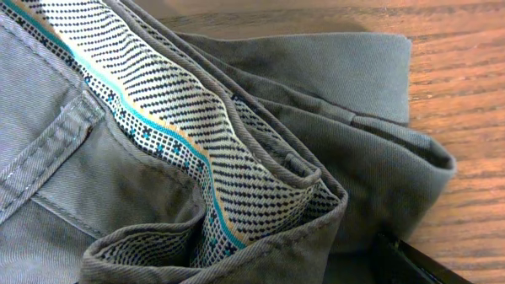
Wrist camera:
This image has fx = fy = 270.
- the grey cloth at pixel [90, 192] fingertip range: 7.6 centimetres
